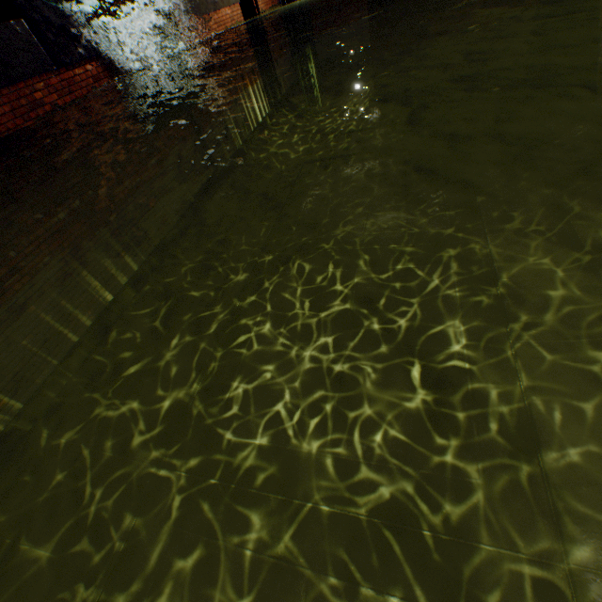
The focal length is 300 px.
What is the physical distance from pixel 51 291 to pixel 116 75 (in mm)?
4901

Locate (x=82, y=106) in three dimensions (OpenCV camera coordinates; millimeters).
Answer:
(-4271, -3794, 5879)

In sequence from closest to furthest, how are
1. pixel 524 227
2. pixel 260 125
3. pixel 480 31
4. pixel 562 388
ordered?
1. pixel 562 388
2. pixel 524 227
3. pixel 480 31
4. pixel 260 125

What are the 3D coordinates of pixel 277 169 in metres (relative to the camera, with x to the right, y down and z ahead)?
(-0.85, -4.67, 10.70)

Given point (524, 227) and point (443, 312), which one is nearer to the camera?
point (443, 312)

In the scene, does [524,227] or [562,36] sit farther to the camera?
[562,36]

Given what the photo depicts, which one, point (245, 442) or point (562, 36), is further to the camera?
point (562, 36)

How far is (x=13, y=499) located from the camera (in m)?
4.32

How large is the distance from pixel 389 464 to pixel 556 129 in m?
8.39

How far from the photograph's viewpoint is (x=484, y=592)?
2895 millimetres

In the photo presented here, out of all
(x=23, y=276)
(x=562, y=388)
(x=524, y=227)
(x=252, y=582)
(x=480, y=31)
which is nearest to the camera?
(x=252, y=582)

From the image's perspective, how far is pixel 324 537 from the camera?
3504mm

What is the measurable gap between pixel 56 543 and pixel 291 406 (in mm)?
3590

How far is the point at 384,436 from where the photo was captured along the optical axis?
13.8ft

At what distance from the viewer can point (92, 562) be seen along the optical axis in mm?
3867

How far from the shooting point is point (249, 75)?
39.2 ft

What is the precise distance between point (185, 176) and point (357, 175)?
17.2ft

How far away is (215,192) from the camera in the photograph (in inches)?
374

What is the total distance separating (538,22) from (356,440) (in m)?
12.4

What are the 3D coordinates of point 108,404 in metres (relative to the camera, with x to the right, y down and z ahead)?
(-3.33, 1.80, 5.21)

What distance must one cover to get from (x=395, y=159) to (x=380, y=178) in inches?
37.7

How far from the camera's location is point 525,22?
28.4ft

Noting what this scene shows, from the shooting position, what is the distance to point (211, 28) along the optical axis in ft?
31.8
